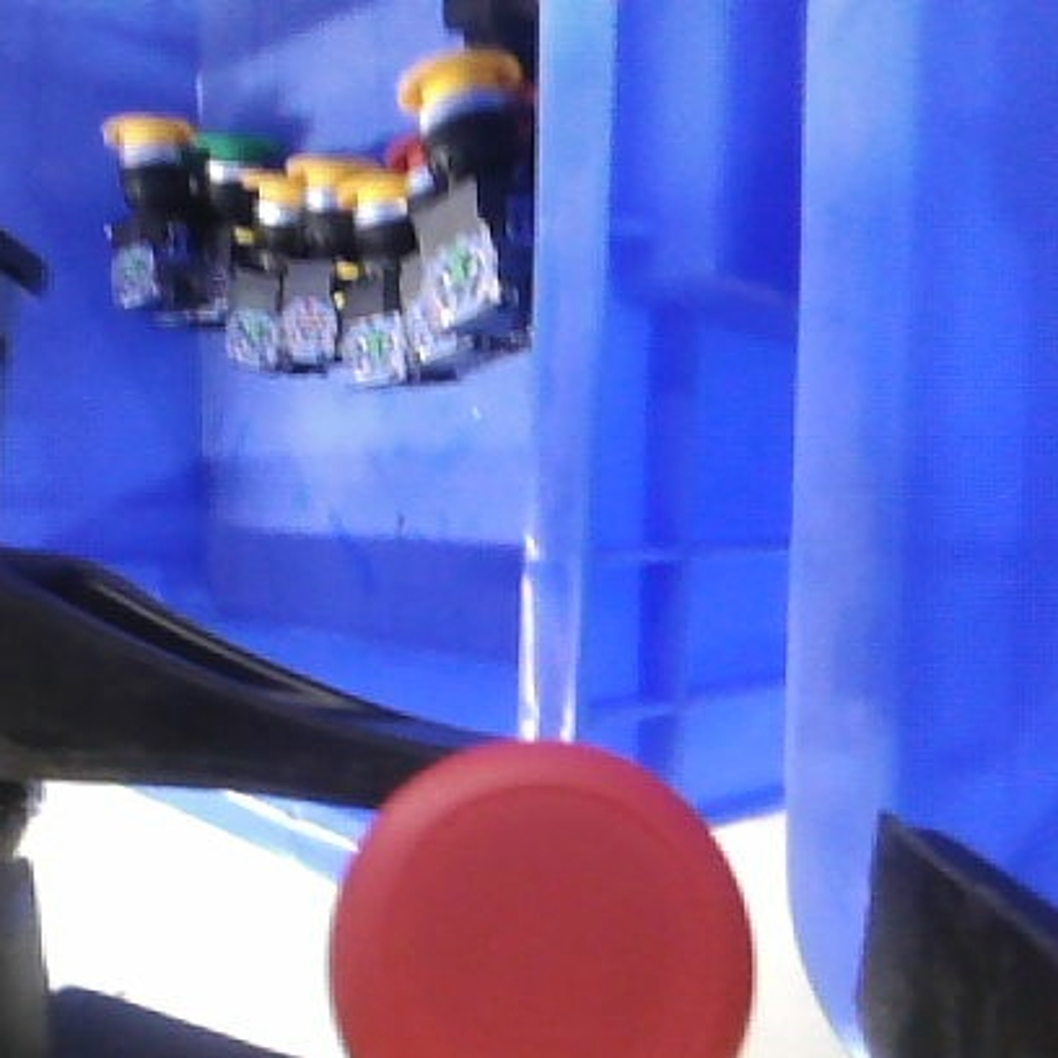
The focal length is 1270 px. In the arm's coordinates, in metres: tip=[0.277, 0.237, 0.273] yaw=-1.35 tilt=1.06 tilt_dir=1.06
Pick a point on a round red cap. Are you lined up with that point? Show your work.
Round red cap: pixel (540, 968)
Going straight down, the gripper lands at: (454, 940)
Error right in the picture ≈ 0.013 m
Error up in the picture ≈ -0.003 m
Picture right, in the arm's axes = (cos(yaw), sin(yaw)) = (cos(-1.35), sin(-1.35)) = (0.219, -0.976)
Picture up, in the arm's axes = (-sin(yaw), cos(yaw)) = (0.976, 0.219)
Move = error right × picture right + error up × picture up = 0.013 × (0.219, -0.976) + (-0.003) × (0.976, 0.219) = (0.000, -0.013) m
Target = tip + move = (0.277, 0.237) + (0.000, -0.013) = (0.277, 0.224) m
Length of the move = √(0.000² + (-0.013)²) = 0.013 m
Lined up (within 0.02 m)? 0.013 < 0.02, so yes
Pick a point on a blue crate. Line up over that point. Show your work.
Blue crate: pixel (644, 390)
Going straight down, the gripper lands at: (454, 940)
Error right in the picture ≈ -0.031 m, after correcting for the viewing angle (in raw pixels, the point is right of the landing spot)
Error up in the picture ≈ 0.082 m
Picture right, in the arm's axes = (cos(yaw), sin(yaw)) = (cos(-1.35), sin(-1.35)) = (0.219, -0.976)
Picture up, in the arm's axes = (-sin(yaw), cos(yaw)) = (0.976, 0.219)
Move = error right × picture right + error up × picture up = -0.031 × (0.219, -0.976) + 0.082 × (0.976, 0.219) = (0.073, 0.048) m
Target = tip + move = (0.277, 0.237) + (0.073, 0.048) = (0.350, 0.285) m
Length of the move = √(0.073² + 0.048²) = 0.087 m
Lined up before moving (within 0.02 m)? 0.087 ≥ 0.02, so no
